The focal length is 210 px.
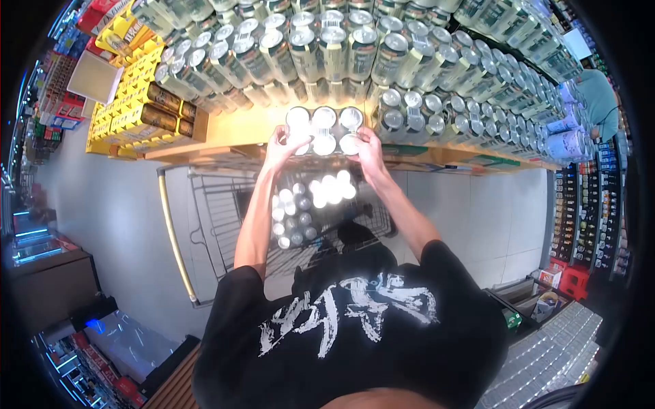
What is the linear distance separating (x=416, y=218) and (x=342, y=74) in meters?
0.399

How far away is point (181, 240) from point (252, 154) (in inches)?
47.69

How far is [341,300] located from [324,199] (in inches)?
22.48

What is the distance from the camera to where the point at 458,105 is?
1.558 feet

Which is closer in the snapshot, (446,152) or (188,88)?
(188,88)

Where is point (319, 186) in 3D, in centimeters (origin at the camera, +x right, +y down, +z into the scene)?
(-0.2, -6.9, 87.7)

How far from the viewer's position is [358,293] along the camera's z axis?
0.367 m

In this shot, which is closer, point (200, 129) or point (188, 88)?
point (188, 88)

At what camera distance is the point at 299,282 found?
0.600m

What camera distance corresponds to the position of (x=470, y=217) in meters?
1.445

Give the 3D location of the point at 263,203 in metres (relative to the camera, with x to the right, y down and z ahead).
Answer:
(-0.126, 0.000, 0.451)

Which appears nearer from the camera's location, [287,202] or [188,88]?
[188,88]

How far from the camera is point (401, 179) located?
4.513ft

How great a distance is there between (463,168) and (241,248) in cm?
126.9

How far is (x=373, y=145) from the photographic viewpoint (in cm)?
44.1

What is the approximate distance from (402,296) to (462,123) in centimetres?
51.0

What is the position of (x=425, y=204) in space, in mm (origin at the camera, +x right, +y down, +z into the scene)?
(850, 7, 1545)

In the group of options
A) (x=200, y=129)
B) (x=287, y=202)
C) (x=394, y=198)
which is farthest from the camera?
(x=287, y=202)

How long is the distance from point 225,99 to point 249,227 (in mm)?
436

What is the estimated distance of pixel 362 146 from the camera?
0.441m

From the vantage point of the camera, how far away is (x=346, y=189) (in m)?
0.843

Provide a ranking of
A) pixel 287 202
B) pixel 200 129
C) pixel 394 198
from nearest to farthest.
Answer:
1. pixel 394 198
2. pixel 200 129
3. pixel 287 202

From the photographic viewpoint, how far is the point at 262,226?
44.2 cm
